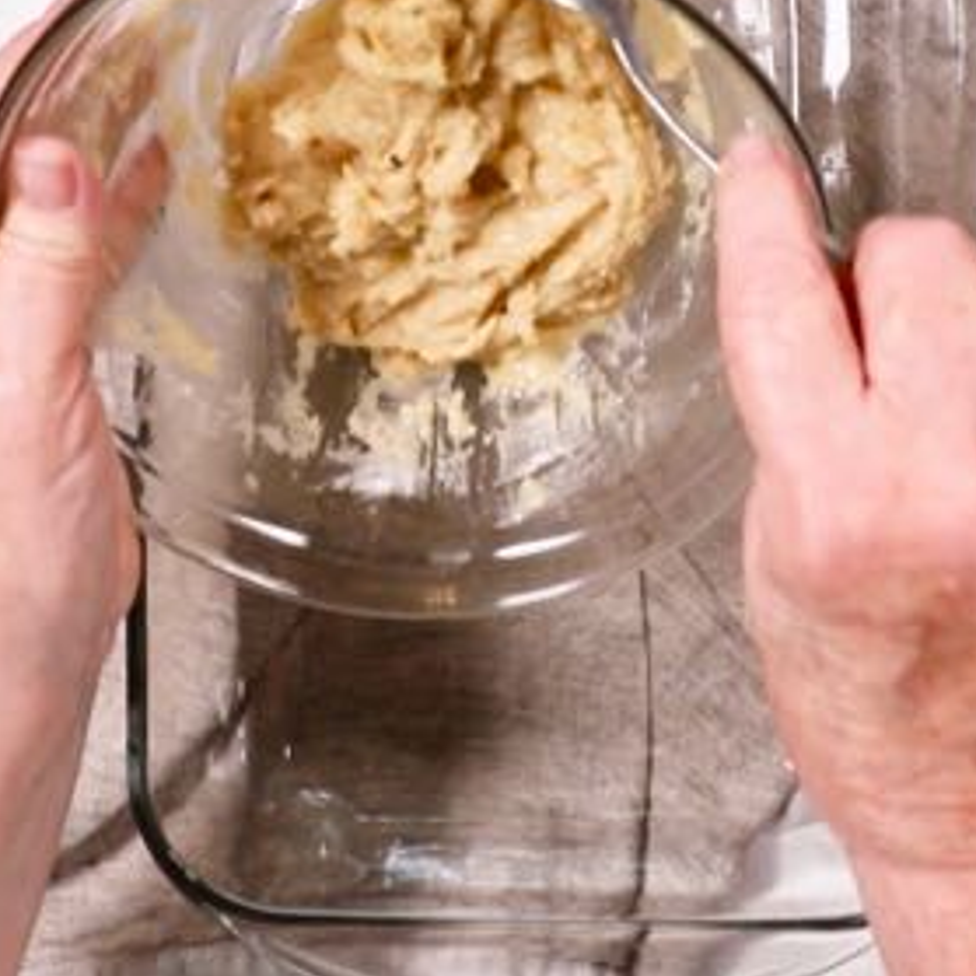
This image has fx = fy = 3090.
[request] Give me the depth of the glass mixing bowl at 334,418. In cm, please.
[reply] 89.5 cm
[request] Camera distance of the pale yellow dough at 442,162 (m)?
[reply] 0.847 m
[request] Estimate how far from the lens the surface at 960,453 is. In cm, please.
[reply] 75.4 cm
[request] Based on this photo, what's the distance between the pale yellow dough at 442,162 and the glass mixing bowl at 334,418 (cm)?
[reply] 9.2 cm
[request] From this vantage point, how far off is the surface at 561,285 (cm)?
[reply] 86.8 cm
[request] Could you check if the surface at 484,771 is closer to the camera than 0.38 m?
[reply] No
